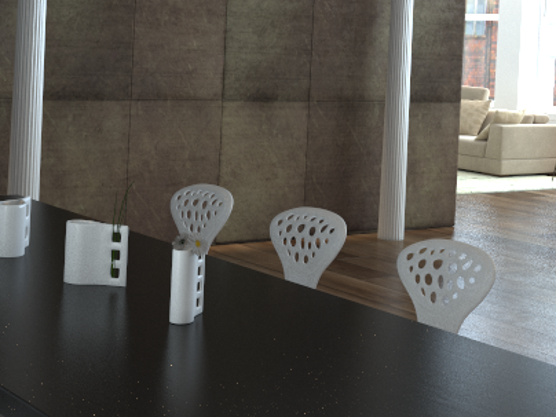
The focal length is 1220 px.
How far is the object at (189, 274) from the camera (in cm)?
314.6
